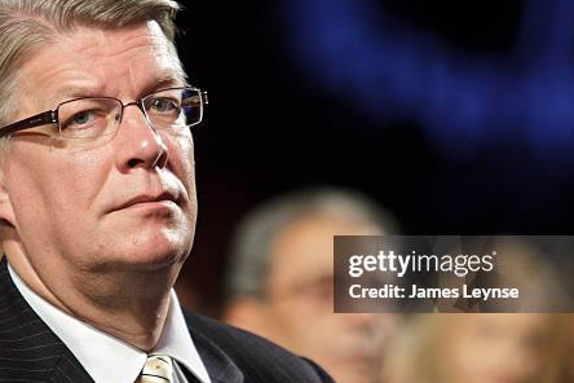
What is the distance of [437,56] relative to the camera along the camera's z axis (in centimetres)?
620

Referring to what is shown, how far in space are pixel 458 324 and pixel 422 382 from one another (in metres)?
0.19

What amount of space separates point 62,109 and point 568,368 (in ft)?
9.82

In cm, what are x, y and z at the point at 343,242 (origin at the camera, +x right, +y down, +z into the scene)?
(15, 14, 623)

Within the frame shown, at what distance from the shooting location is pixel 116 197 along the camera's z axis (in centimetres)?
368

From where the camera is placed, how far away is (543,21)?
6245mm

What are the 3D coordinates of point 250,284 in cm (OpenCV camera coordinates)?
(-10, 24, 618)

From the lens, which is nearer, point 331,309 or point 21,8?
point 21,8

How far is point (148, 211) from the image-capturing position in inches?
143

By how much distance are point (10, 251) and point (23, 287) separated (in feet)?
0.29

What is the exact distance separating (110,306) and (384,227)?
248 centimetres

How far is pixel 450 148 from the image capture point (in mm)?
6169

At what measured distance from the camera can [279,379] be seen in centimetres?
422

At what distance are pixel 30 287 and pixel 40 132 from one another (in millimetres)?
273

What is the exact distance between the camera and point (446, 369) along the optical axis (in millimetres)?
6307

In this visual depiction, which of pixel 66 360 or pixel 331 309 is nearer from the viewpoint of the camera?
pixel 66 360

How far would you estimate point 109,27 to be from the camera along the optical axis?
3.79 m

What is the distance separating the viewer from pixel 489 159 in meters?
6.18

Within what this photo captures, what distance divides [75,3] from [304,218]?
2.53 m

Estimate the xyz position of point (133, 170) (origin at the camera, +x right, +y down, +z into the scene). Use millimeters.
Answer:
(-242, -34, 3675)

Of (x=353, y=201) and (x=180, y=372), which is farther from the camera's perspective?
(x=353, y=201)
